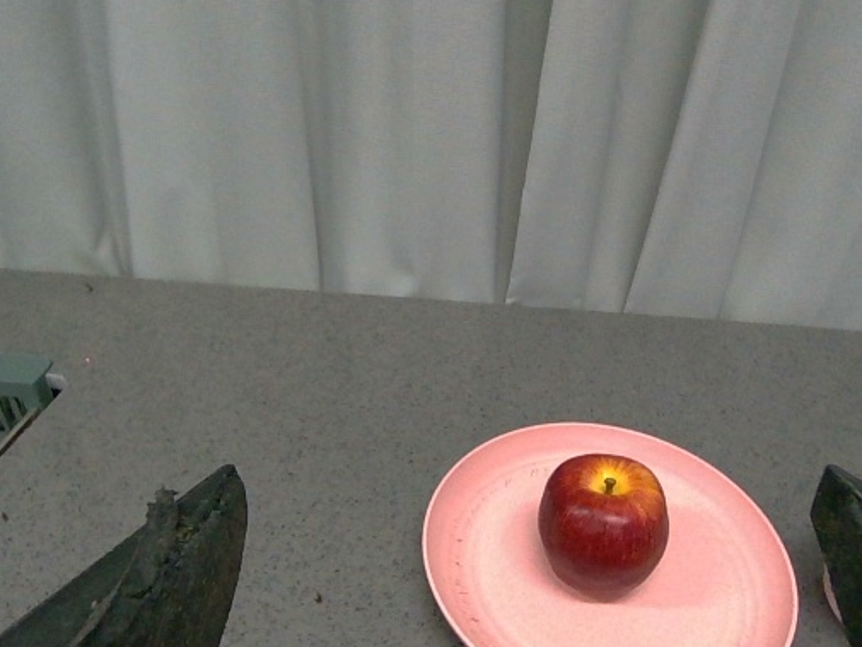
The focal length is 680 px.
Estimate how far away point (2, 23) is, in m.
0.61
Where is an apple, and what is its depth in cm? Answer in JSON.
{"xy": [603, 519], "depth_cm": 38.2}
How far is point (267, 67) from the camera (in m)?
0.61
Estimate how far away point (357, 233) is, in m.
0.71
